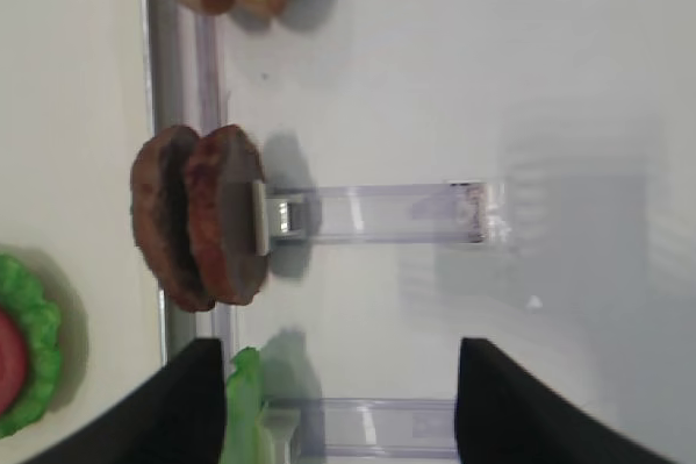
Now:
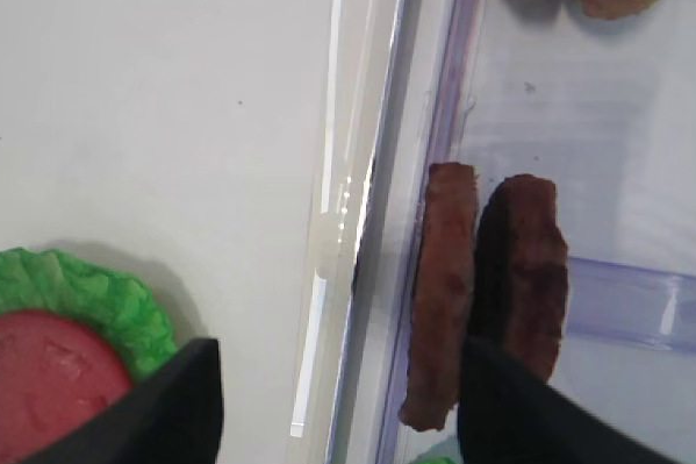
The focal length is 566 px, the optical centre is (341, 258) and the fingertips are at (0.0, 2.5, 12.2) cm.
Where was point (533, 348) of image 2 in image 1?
[199, 219]
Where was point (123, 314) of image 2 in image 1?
[6, 284]
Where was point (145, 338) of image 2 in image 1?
[24, 299]
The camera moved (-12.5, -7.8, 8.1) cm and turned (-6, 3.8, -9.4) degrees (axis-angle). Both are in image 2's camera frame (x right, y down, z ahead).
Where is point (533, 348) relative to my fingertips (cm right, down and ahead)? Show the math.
Match in image 1: (199, 219)
Lens distortion: small
Corrected for the turn = (199, 219) rotated by (6, -3.8, 9.4) degrees = (170, 131)
Shift in x = 170 - 533 = -363 px
Pixels from centre = 170 - 341 = -171 px
Depth = (focal length * move right - pixels from centre * move ahead) / shift = (566 * (-12.5) - (-171) * 8.1) / (-363) = (-7075 - (-1385.1)) / (-363) = -5689.9 / (-363) = 15.7 cm
Right of the camera = (x - centre x) * depth / focal length = (533 - 341) * 15.7 / 566 = 5.3 cm
Down from the camera = (y - centre y) * depth / focal length = (348 - 258) * 15.7 / 566 = 2.5 cm
Offset = (right, down, depth) - fingertips = (5.3, 2.5, 15.7) - (0.0, 2.5, 12.2) = (5.3, 0.0, 3.5) cm
Would the fingertips close on that exact spot? no
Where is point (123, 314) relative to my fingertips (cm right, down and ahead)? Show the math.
Match in image 1: (6, 284)
Lens distortion: small
Corrected for the turn = (6, 284) rotated by (6, -3.8, 9.4) degrees = (-44, 164)
Shift in x = -44 - 123 = -167 px
Pixels from centre = -44 - 341 = -385 px
Depth = (focal length * move right - pixels from centre * move ahead) / shift = (566 * (-12.5) - (-385) * 8.1) / (-167) = (-7075 - (-3118.5)) / (-167) = -3956.5 / (-167) = 23.7 cm
Right of the camera = (x - centre x) * depth / focal length = (123 - 341) * 23.7 / 566 = -9.1 cm
Down from the camera = (y - centre y) * depth / focal length = (314 - 258) * 23.7 / 566 = 2.3 cm
Offset = (right, down, depth) - fingertips = (-9.1, 2.3, 23.7) - (0.0, 2.5, 12.2) = (-9.1, -0.2, 11.5) cm
Would the fingertips close on that exact spot? no
